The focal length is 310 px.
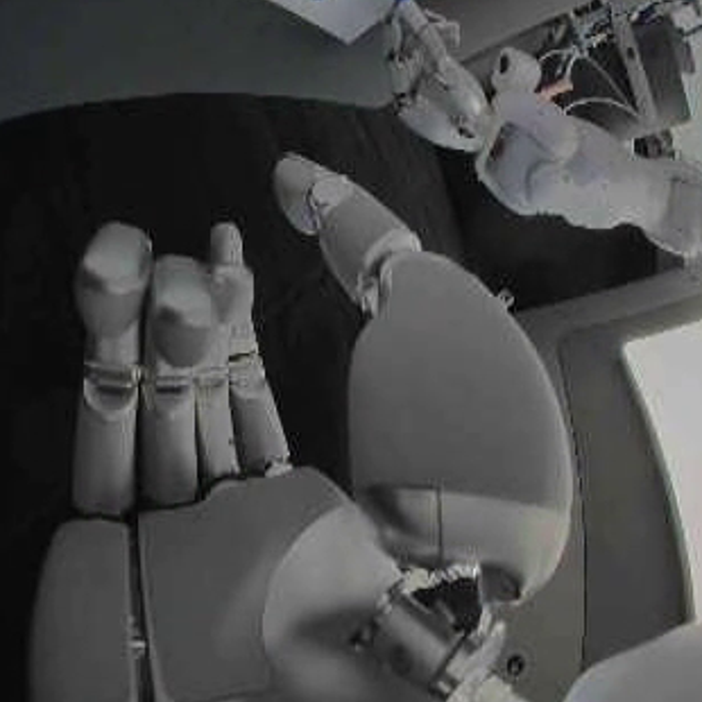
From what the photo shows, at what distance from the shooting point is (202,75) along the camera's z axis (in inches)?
8.88

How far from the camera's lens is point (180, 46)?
168 millimetres

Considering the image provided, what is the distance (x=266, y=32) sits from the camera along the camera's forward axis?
0.716 ft

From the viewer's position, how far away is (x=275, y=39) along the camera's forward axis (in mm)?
236

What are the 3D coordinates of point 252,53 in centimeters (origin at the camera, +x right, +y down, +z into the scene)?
(-9.2, -24.2, 23.8)

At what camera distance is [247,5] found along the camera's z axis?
172 mm

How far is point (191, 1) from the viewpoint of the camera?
0.134 metres

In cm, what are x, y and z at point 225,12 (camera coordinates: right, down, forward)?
(-9.0, -21.3, 16.5)

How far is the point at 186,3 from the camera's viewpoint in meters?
0.133

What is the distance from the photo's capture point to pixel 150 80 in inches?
7.14

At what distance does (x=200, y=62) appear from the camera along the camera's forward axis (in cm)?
20.4

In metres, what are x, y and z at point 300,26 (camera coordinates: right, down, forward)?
(-0.040, -0.261, 0.234)
